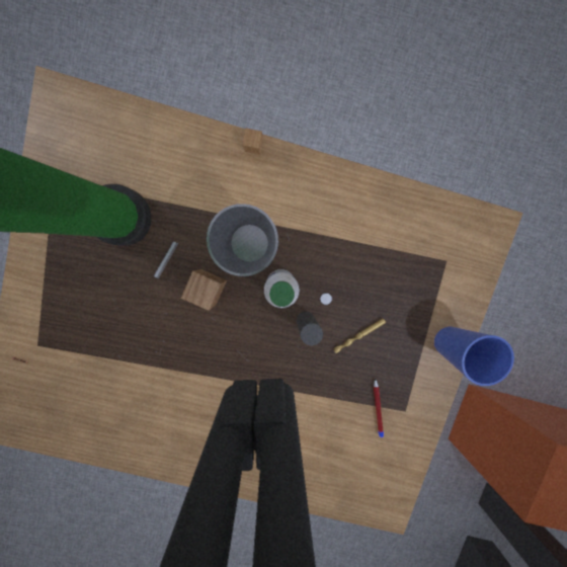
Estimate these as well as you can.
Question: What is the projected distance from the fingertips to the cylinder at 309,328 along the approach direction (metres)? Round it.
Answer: 0.22 metres

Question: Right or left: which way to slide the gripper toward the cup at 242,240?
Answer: left

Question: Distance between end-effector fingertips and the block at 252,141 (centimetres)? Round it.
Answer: 36 centimetres

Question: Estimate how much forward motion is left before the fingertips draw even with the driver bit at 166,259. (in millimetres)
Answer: 291 millimetres

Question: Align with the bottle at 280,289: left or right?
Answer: right

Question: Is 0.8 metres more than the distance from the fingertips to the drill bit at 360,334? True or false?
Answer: true

